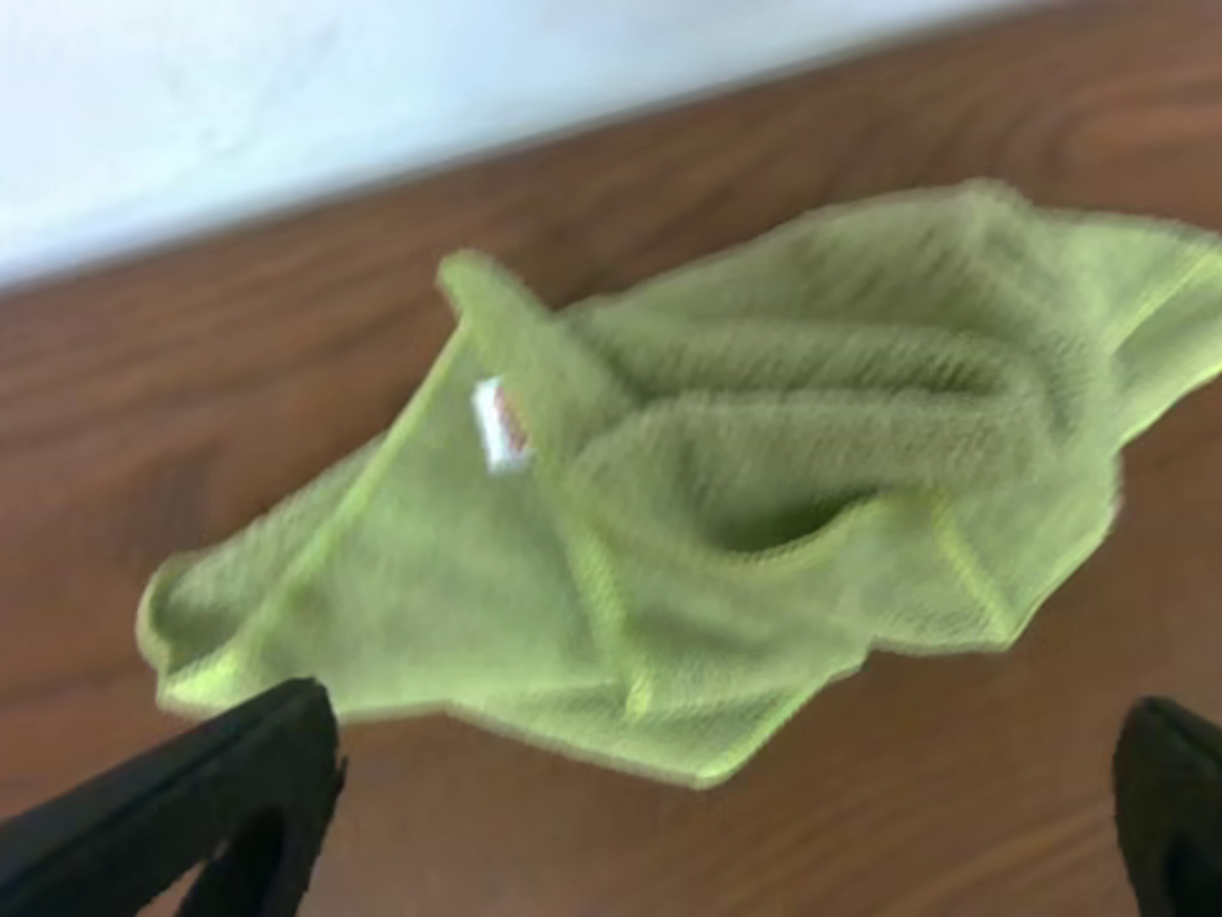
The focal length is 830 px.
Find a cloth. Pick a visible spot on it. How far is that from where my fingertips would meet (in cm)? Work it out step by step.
Where the fingertips would meet: pixel (718, 758), depth: about 9.5 cm
Cloth: pixel (821, 421), depth: about 18.1 cm
Ahead = object depth - fingertip depth = 18.1 - 9.5 = 8.6 cm
Right of the fingertips: about 2.2 cm
Down from the fingertips: about -4.2 cm
Distance = sqrt(ahead^2 + right^2 + down^2) = sqrt(8.6^2 + 2.2^2 + (-4.2)^2) = 9.8 cm
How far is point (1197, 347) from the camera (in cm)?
23.0
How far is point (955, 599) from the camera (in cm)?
19.3
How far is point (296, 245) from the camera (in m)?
0.236
